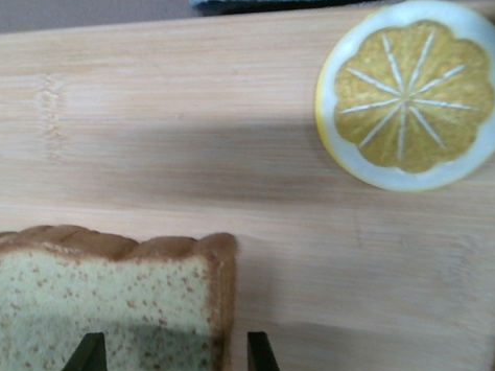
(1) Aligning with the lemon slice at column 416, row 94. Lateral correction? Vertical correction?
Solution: Right 7.8 cm / up 9.7 cm
